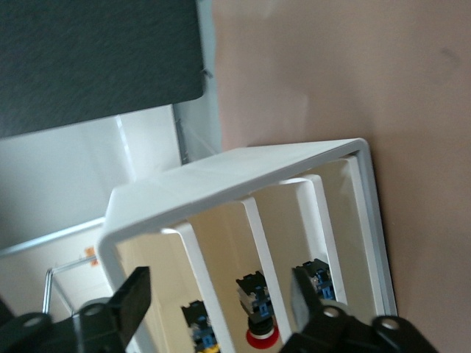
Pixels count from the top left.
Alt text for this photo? A white organizer with divided compartments holding small dark toy-like items, seen past black gripper fingers.
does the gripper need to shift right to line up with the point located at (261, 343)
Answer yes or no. Yes.
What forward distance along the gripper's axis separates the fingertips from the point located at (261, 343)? Around 14.2 cm.
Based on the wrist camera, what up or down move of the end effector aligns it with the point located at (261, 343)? Down 13.4 cm.
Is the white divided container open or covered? It is open, with its compartments exposed.
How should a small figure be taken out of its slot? Grip it gently and pull it straight out.
